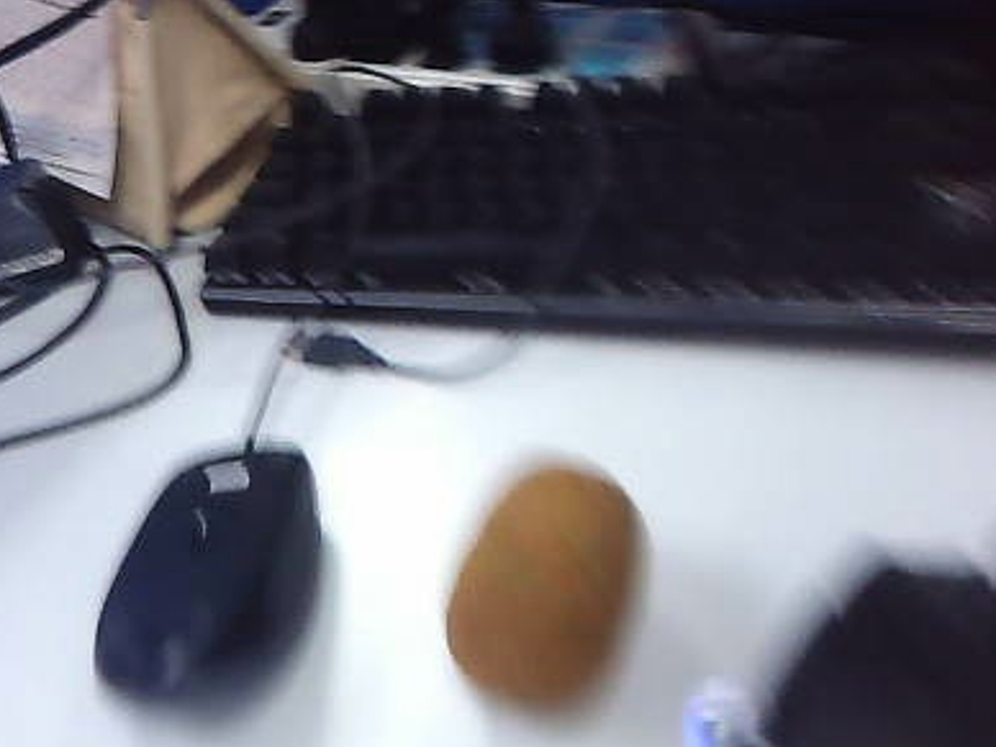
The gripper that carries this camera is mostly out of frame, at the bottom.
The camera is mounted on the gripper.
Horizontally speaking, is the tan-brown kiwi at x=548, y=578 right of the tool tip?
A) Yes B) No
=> A
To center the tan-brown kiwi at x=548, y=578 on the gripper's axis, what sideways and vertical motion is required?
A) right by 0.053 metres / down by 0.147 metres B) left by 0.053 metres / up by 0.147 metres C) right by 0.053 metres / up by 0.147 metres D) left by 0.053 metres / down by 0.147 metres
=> A
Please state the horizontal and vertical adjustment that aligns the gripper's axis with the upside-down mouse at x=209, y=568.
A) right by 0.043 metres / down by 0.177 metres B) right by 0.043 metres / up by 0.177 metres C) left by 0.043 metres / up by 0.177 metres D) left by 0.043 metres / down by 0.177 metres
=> D
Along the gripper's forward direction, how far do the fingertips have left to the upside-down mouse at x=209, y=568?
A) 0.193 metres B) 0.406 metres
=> A
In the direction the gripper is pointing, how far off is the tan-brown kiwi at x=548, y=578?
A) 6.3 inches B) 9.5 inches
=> A
